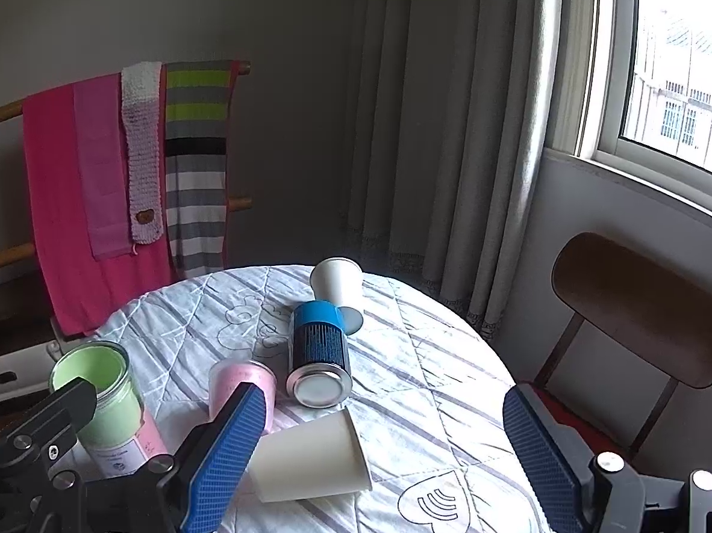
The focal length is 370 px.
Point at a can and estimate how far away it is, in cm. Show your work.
Pixel: (320, 376)
Endpoints: (290, 354), (348, 354)
Span in the image = 348 - 290 = 58 px
Physical span ≈ 5.7 cm
Depth = focal length × physical span / span in the image = 370 × 5.7 / 58 = 36.4 cm
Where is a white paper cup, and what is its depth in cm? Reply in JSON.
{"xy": [317, 458], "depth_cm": 24.2}
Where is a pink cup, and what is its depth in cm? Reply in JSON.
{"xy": [226, 373], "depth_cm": 30.6}
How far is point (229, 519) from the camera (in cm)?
23.5
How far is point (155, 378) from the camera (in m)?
0.354
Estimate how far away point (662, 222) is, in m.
0.589
